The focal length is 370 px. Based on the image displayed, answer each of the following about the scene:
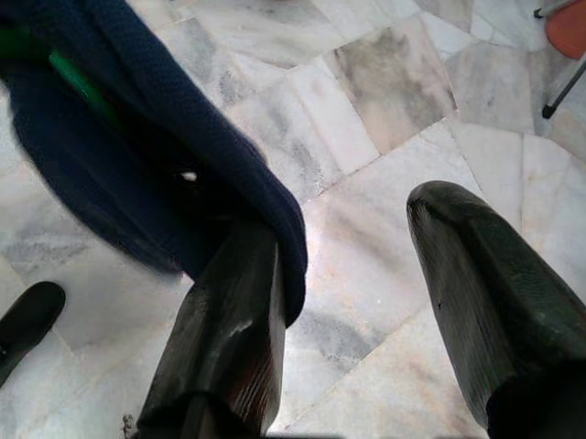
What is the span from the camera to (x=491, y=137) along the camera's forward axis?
3.114 ft

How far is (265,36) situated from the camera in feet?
2.994

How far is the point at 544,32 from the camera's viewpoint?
1.143 m

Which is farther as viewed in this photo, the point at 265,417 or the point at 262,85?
the point at 262,85

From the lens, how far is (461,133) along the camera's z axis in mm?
933

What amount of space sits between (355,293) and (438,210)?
682 mm

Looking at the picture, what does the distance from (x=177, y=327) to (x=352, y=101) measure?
0.900 metres

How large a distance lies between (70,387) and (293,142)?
61.1 cm

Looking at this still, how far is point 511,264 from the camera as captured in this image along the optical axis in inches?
2.44

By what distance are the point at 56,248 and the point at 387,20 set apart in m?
0.977

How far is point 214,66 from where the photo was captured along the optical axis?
85.2 cm

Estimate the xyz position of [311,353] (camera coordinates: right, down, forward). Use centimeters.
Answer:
(3.3, 25.4, 68.5)

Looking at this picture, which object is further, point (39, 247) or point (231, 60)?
point (231, 60)

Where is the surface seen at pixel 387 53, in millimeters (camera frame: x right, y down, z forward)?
(248, -431, 976)

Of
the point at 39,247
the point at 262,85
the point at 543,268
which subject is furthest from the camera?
the point at 262,85

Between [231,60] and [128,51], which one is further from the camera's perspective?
[231,60]

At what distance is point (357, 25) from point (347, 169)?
0.442 m

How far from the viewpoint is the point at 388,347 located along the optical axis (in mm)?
719

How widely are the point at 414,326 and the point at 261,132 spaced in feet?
1.707

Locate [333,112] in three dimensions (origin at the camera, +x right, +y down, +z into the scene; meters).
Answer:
(0.094, -0.247, 0.875)

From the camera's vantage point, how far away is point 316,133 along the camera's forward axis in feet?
2.773

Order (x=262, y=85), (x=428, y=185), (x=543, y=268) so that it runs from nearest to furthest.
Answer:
(x=543, y=268)
(x=428, y=185)
(x=262, y=85)

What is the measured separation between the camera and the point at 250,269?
0.221 feet
